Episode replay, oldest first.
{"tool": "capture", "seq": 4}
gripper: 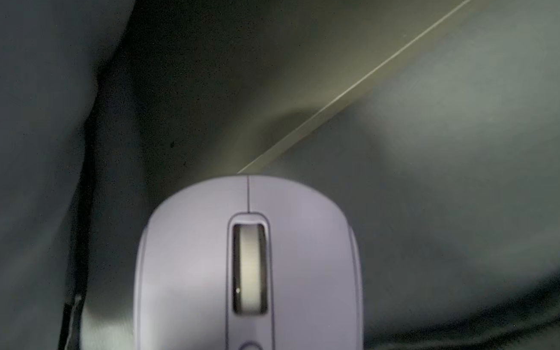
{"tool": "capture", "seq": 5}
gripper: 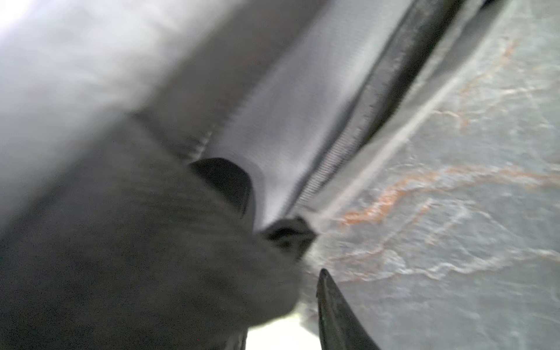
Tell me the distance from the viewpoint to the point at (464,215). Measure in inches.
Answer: 3 in.
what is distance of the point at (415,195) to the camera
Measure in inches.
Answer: 4 in.
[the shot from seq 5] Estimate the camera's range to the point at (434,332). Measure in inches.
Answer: 3 in.
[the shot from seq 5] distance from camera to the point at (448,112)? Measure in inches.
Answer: 4 in.
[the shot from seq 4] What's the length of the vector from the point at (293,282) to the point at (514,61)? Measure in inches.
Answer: 4 in.
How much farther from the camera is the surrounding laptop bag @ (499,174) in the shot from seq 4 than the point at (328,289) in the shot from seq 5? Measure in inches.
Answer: 1 in.
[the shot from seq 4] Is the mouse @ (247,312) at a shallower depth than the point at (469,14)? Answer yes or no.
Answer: Yes.
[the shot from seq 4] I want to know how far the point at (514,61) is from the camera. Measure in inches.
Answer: 4 in.
